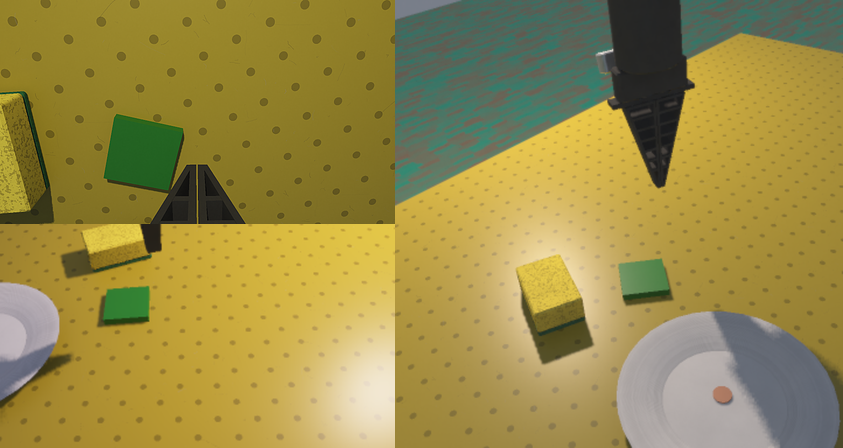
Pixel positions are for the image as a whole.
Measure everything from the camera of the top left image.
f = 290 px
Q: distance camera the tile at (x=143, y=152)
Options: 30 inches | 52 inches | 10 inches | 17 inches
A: 10 inches
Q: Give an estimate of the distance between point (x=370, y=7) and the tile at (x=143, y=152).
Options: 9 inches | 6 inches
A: 9 inches
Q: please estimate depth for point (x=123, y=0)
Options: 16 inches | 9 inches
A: 9 inches
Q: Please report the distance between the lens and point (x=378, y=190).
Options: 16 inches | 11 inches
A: 11 inches
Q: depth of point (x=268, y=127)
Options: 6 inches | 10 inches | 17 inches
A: 10 inches
